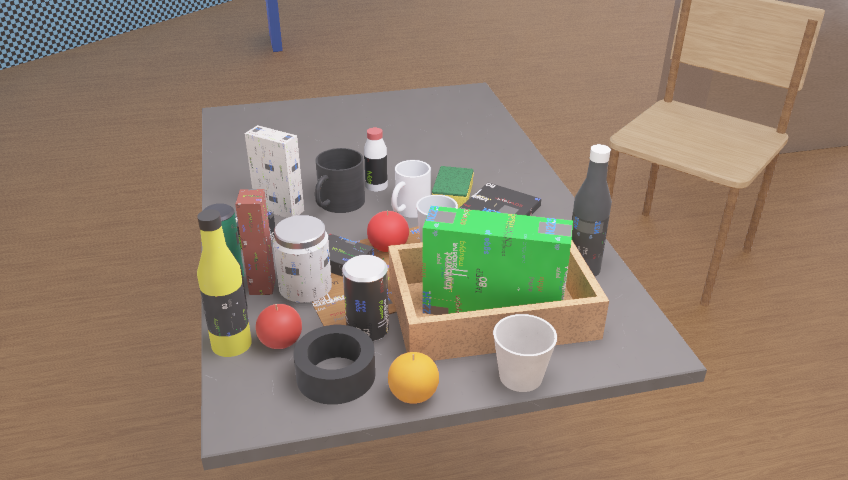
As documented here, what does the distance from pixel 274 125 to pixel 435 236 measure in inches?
31.49

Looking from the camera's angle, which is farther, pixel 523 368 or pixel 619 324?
pixel 619 324

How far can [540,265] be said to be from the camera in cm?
113.5

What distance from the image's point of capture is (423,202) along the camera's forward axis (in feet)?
4.352

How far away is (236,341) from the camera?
1.142m

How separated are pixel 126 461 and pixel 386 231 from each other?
1075 mm

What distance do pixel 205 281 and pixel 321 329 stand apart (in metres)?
0.179

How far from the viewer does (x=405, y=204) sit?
146.3cm

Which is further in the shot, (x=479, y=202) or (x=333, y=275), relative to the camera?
(x=479, y=202)

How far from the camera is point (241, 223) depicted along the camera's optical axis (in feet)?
3.926

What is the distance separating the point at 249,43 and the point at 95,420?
2.851 m

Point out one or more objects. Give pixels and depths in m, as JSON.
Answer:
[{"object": "cup", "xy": [523, 340], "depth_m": 1.127}, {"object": "mug", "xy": [410, 186], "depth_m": 1.438}]

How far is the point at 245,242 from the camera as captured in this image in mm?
1217

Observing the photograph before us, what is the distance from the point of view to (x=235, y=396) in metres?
1.086

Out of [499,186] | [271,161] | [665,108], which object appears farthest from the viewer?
[665,108]

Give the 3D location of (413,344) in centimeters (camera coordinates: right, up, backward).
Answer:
(-1.5, -15.1, -112.0)

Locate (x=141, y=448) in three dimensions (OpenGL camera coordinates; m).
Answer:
(-0.720, -0.531, -1.972)

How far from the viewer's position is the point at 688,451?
197.2 centimetres
